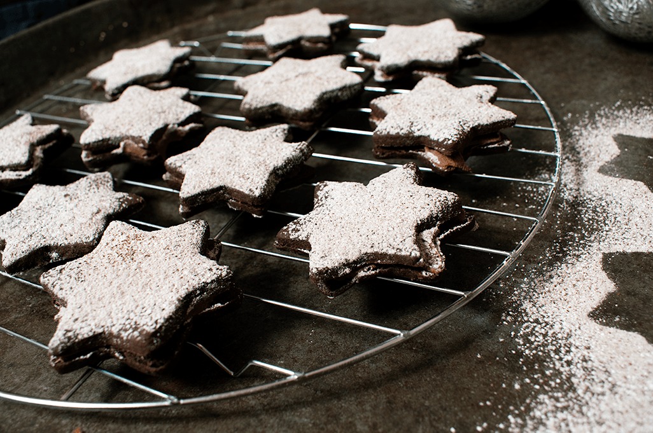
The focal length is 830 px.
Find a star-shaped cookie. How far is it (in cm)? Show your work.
Position in the image: (375, 230)
Edges: (279, 248), (471, 217)
Size in pixels = √((471 − 279)² + (248 − 217)²) = 194 px
Physical size ≈ 6.7 cm
Distance = focal length × physical size / size in pixels = 830 × 6.7 / 194 = 28.7 cm
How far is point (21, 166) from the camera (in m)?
0.361
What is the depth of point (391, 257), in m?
0.274
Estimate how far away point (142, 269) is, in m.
0.282
